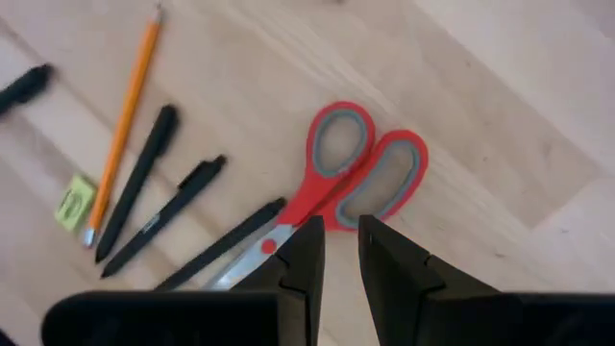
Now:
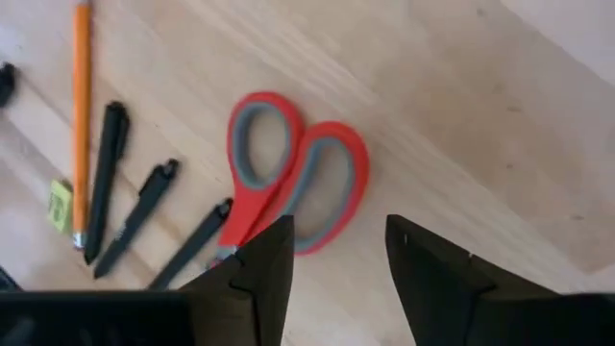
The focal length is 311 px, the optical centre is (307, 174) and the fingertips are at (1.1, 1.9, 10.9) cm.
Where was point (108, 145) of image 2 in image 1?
[155, 140]
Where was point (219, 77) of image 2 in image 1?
[278, 92]
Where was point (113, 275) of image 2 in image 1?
[124, 274]
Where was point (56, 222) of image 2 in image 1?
[65, 220]
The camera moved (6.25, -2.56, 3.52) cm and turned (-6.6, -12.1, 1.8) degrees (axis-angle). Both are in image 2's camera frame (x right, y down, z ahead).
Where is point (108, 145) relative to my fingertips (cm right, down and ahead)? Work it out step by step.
Same point in image 1: (155, 140)
Lens distortion: small
Without the rotation = (155, 140) rotated by (6.6, 12.1, -1.8) degrees = (226, 111)
Shift in x = 226 - 108 = 118 px
Pixels from centre = 226 - 307 = -81 px
Depth = (focal length * move right - pixels from centre * move ahead) / shift = (311 * 6.25 - (-81) * 3.52) / 118 = (1943.75 - (-285.12)) / 118 = 2228.87 / 118 = 18.9 cm
Right of the camera ~ -12.3 cm
Down from the camera ~ -1.8 cm
From the fingertips = (right, down, depth) - fingertips = (-12.3, -1.8, 18.9) - (1.1, 1.9, 10.9) = (-13.4, -3.7, 8.0) cm
Between the fingers? no
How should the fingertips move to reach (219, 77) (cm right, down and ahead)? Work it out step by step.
Same point in image 1: (278, 92)
Lens distortion: small
Without the rotation = (278, 92) rotated by (6.6, 12.1, -1.8) degrees = (341, 52)
Shift in x = 341 - 219 = 122 px
Pixels from centre = 341 - 307 = 34 px
Depth = (focal length * move right - pixels from centre * move ahead) / shift = (311 * 6.25 - 34 * 3.52) / 122 = (1943.75 - 119.68) / 122 = 1824.07 / 122 = 15.0 cm
Right of the camera = (x - centre x) * depth / focal length = (219 - 307) * 15.0 / 311 = -4.2 cm
Down from the camera = (y - centre y) * depth / focal length = (77 - 174) * 15.0 / 311 = -4.7 cm
From the fingertips = (right, down, depth) - fingertips = (-4.2, -4.7, 15.0) - (1.1, 1.9, 10.9) = (-5.3, -6.6, 4.1) cm
Between the fingers? no
